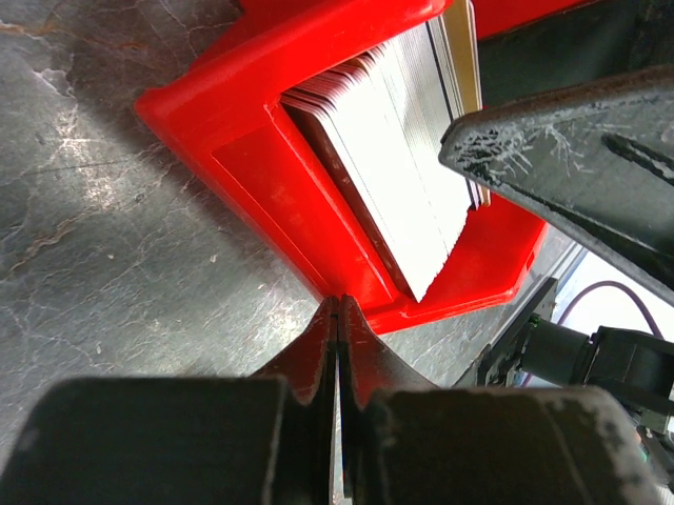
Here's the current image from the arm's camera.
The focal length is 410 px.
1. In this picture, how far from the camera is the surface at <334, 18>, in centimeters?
7.6 cm.
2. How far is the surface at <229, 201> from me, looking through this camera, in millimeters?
107 mm.
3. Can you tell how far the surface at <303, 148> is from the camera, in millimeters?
97 mm.
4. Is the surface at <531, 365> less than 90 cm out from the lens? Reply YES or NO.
YES.
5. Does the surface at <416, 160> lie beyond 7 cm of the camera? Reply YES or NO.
YES.
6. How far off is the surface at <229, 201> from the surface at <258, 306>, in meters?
0.069 m.
